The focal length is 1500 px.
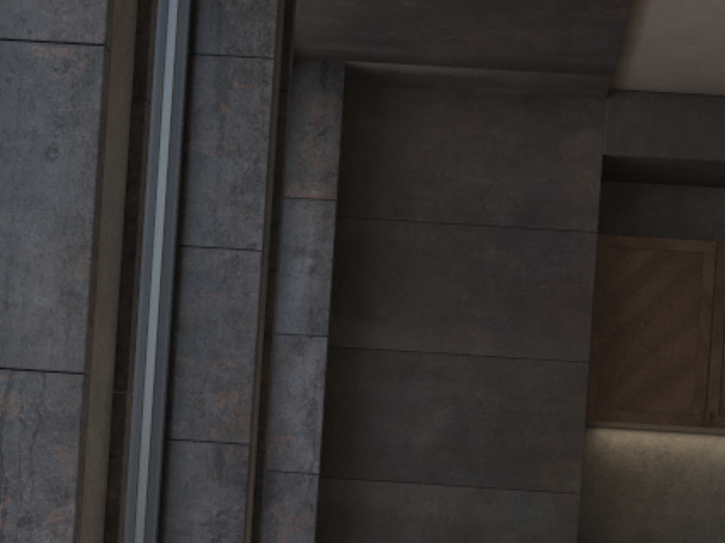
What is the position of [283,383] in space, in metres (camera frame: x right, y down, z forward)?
(-0.35, 0.49, 6.62)

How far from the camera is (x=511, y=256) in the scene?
6.98 meters

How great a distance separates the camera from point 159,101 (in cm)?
466

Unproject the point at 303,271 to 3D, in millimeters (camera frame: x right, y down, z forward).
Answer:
(-255, 6, 6706)

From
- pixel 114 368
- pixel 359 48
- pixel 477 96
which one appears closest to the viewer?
pixel 114 368

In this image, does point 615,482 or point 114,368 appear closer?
point 114,368

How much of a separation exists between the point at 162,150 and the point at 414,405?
2525mm

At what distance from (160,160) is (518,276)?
264cm

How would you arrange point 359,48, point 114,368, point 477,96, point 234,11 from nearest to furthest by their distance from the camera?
1. point 114,368
2. point 234,11
3. point 359,48
4. point 477,96

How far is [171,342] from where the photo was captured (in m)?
4.71

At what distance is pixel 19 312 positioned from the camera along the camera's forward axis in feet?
9.27

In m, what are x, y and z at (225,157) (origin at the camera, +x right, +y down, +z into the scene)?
(-0.42, -0.34, 4.84)

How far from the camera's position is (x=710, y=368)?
274 inches

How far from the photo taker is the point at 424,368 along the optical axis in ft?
22.7

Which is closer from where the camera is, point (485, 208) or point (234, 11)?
point (234, 11)

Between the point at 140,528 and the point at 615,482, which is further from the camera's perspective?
the point at 615,482

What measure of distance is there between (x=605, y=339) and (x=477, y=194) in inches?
35.0

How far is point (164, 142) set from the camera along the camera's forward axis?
4.74m

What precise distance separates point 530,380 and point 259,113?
249 centimetres

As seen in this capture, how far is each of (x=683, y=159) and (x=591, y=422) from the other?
1275 millimetres

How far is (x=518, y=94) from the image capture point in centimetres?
711

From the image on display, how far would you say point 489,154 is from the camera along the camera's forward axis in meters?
7.07

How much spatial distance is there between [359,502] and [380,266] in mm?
1089
